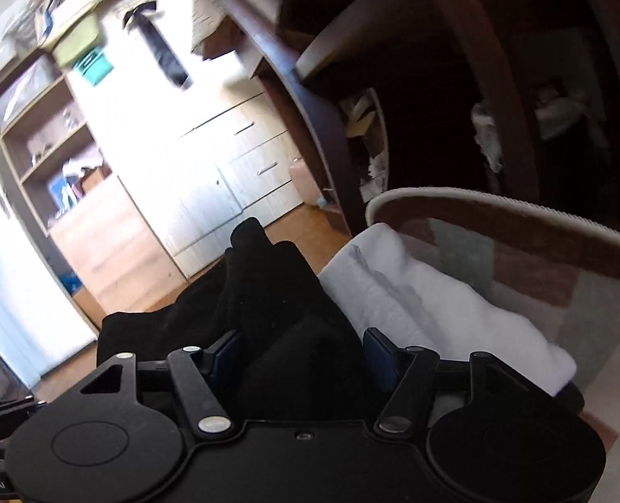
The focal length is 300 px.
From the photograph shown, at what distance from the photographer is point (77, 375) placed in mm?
971

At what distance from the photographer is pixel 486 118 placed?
421 mm

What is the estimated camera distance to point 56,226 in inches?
42.30

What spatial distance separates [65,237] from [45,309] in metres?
0.441

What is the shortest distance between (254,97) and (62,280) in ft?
4.531

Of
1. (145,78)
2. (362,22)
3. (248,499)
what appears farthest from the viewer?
(145,78)

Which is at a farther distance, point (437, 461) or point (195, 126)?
point (195, 126)

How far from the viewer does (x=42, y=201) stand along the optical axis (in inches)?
44.86

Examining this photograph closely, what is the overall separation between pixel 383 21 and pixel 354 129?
0.663 m

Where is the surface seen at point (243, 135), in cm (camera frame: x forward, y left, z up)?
(133.7, 30.6, 54.1)

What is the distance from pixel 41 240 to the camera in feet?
3.780

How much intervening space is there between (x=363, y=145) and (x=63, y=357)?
179.6 centimetres

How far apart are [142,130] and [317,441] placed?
144.6 centimetres

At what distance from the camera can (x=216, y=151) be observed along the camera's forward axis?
1.310 m

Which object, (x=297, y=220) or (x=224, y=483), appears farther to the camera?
(x=297, y=220)

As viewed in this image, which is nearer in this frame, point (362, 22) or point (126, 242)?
point (362, 22)

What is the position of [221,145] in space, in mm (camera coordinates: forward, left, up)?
(1311, 401, 491)

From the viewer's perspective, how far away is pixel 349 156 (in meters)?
0.467

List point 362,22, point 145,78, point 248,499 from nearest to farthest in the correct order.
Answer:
point 248,499, point 362,22, point 145,78

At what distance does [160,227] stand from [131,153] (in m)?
0.373

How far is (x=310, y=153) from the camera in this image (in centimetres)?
96.3

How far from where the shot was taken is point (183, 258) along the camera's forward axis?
1342mm

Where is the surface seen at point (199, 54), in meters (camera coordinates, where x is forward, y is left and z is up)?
(0.745, 0.325, 0.600)
